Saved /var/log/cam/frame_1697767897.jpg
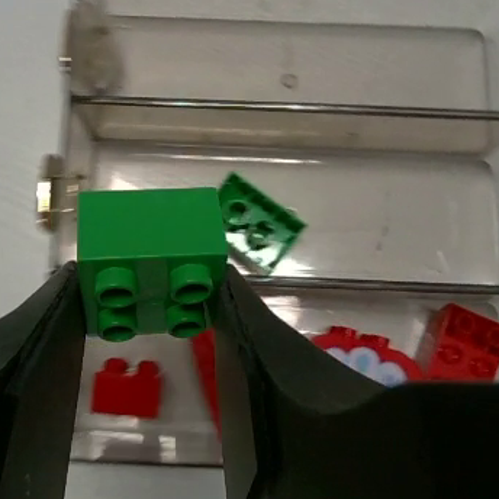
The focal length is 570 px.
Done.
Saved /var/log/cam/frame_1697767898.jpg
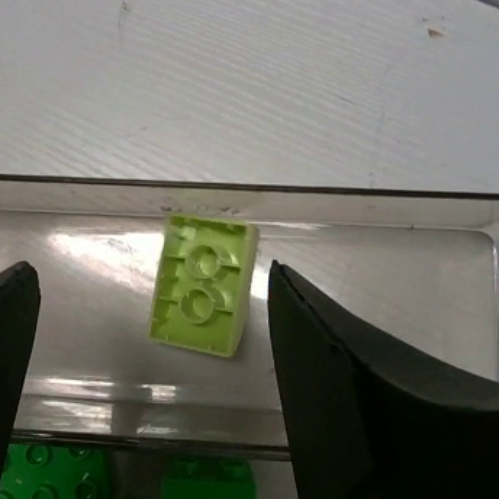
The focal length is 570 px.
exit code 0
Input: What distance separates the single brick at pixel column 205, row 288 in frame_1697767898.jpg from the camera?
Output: approx. 204 mm
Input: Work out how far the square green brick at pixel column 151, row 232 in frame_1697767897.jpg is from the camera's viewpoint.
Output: approx. 130 mm
